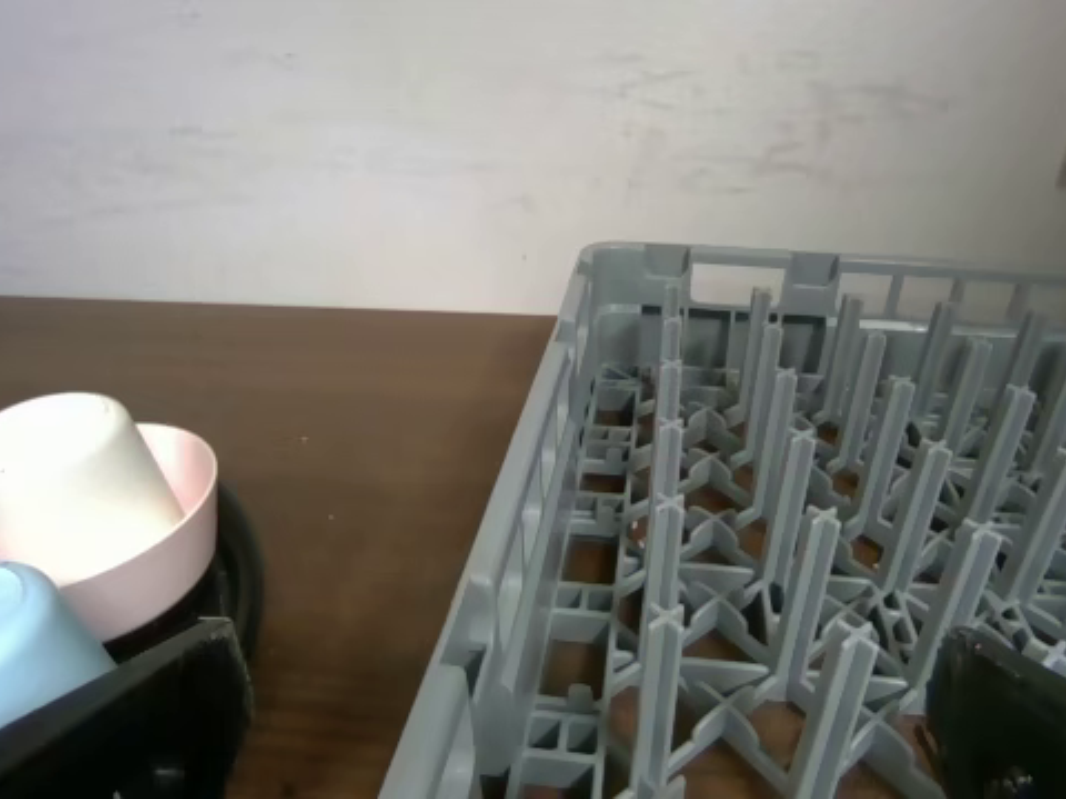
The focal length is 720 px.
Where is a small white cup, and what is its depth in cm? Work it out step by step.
Location: (76, 507)
Edges: (27, 402), (103, 569)
Span in the image = √((103 − 27)² + (569 − 402)²) = 183 px
Real span ≈ 7.6 cm
Distance = focal length × real span ÷ span in the image = 720 × 7.6 ÷ 183 = 29.9 cm
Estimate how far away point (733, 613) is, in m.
0.305
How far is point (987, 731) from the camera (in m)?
0.082
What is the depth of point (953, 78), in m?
0.518
